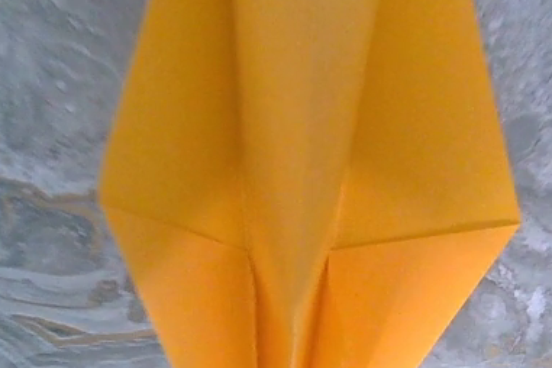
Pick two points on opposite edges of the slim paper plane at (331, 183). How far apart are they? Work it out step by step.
Real size: about 8.5 cm
Edges: (112, 228), (502, 148)
Size in pixels = sqrt((502 - 112)^2 + (228 - 148)^2) = 398 px
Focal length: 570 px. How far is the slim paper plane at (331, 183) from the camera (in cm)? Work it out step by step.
Distance from the camera = focal length * real size / size in pixels = 570 * 8.5 / 398 = 12.2 cm
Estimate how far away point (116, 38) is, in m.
0.156
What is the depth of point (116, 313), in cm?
16.7
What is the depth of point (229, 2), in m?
0.118
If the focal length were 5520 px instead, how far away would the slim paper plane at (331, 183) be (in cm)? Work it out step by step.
Distance from the camera = focal length * real size / size in pixels = 5520 * 8.5 / 398 = 117.9 cm
